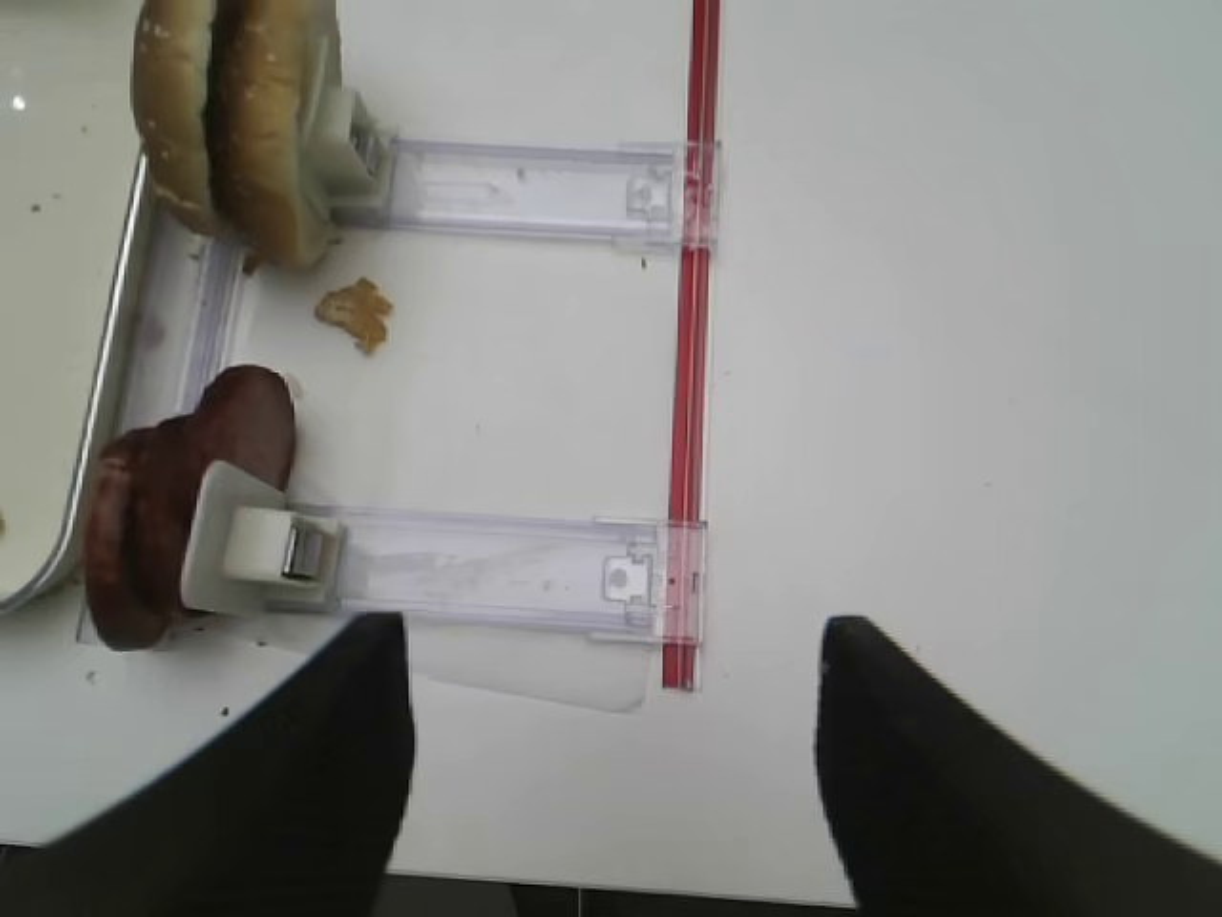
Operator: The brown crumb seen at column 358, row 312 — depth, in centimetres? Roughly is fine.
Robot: 32 cm
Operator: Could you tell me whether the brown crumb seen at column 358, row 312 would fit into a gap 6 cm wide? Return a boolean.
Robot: True
